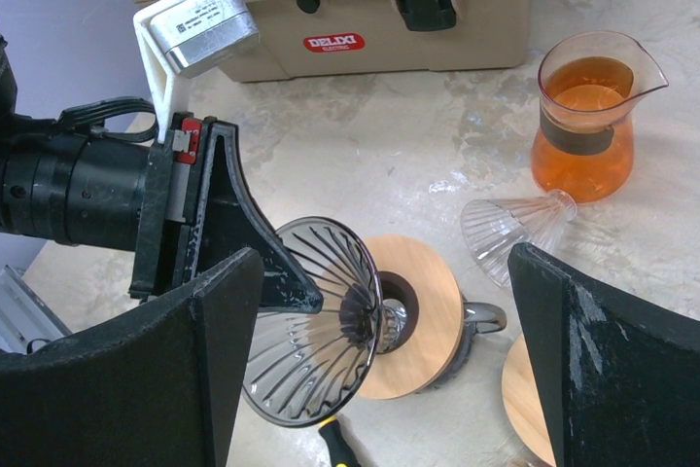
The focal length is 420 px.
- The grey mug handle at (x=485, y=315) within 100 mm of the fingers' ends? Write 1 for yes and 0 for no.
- 0
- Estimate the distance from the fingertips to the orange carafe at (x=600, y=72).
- 289 mm, roughly.
